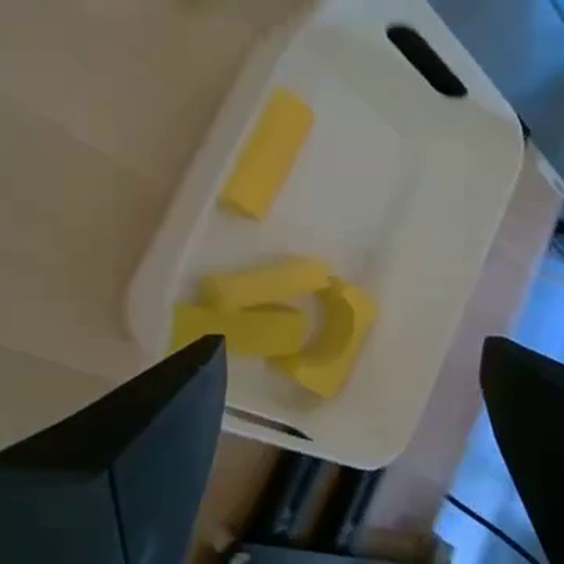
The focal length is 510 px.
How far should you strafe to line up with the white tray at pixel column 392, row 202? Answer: Something like 4.1 cm right.
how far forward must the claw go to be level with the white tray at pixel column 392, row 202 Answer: The white tray at pixel column 392, row 202 is 22.6 cm ahead.
